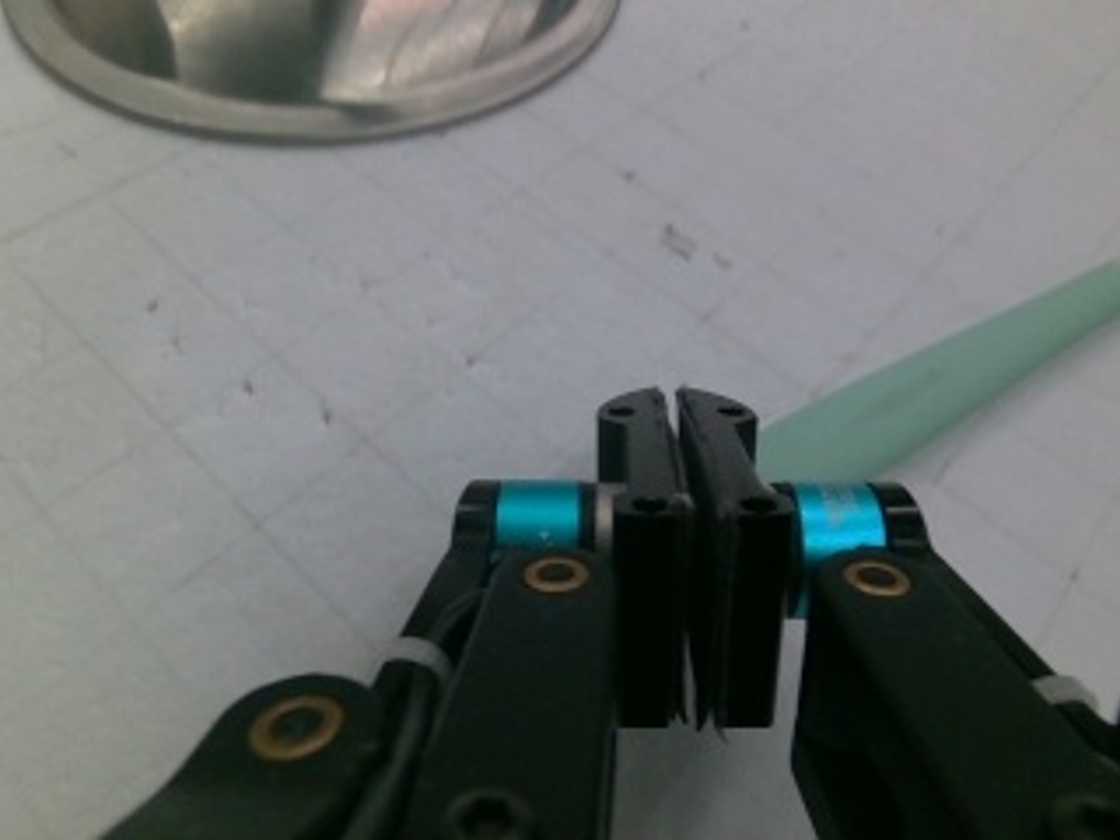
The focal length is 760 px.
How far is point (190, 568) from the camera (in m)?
0.107
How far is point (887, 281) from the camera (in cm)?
14.9
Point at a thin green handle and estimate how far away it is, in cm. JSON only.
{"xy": [859, 428], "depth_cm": 12.3}
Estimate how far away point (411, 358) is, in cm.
12.9
